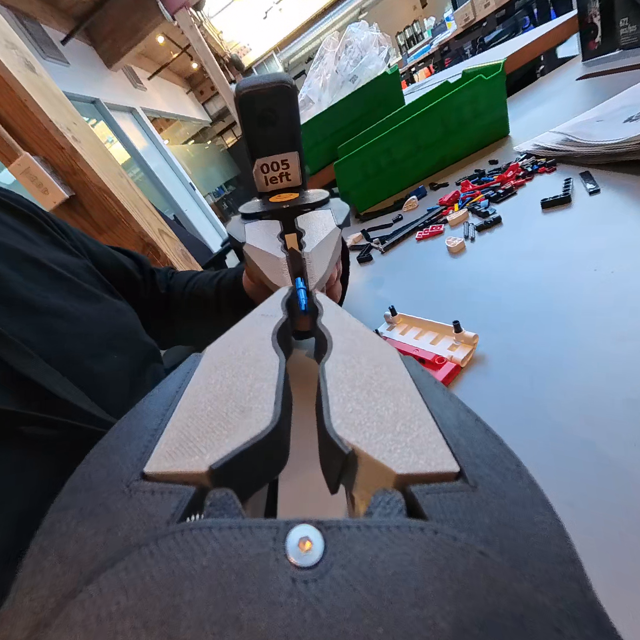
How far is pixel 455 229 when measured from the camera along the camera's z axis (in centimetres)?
38.9

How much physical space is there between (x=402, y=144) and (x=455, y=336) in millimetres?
437

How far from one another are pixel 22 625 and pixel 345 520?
4.8 cm

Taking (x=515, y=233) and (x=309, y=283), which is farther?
(x=515, y=233)

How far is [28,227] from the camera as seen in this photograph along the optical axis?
326 millimetres

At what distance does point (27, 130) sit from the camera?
2.411 ft

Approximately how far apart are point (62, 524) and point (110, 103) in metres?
5.356

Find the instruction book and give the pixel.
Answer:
(625, 128)

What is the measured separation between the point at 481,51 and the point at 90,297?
4133 mm

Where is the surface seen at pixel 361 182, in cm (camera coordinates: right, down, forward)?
(7.4, -24.7, 58.8)

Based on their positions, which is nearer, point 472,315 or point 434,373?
point 434,373

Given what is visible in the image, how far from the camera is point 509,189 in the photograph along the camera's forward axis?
38.4 centimetres

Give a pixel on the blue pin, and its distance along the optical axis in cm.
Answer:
(301,298), 14.5 cm

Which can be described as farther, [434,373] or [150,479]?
[434,373]

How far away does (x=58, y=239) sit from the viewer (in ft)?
1.127

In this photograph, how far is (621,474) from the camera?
14.4 centimetres

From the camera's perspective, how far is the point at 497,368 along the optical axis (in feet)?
0.701

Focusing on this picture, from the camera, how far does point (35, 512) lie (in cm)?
18.2

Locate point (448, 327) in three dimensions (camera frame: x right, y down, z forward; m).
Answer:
(0.095, 0.006, 0.245)
